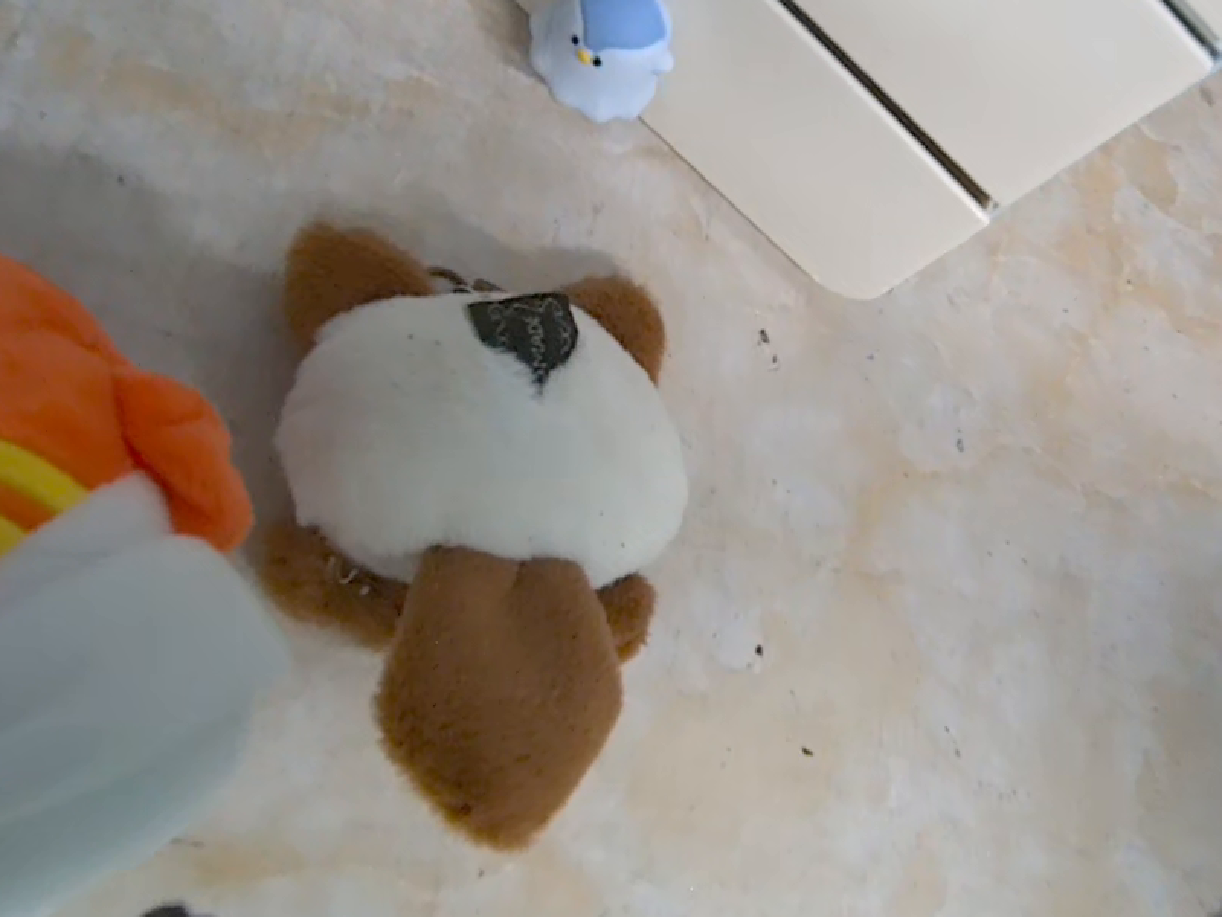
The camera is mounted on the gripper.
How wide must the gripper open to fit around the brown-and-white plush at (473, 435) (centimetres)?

It's about 6.5 centimetres across.

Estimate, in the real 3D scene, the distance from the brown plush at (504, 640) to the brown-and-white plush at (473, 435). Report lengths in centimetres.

The distance is about 3.2 centimetres.

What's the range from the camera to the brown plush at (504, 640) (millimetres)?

165 millimetres from the camera.

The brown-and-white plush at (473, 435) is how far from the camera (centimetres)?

Looks like 17.1 centimetres.

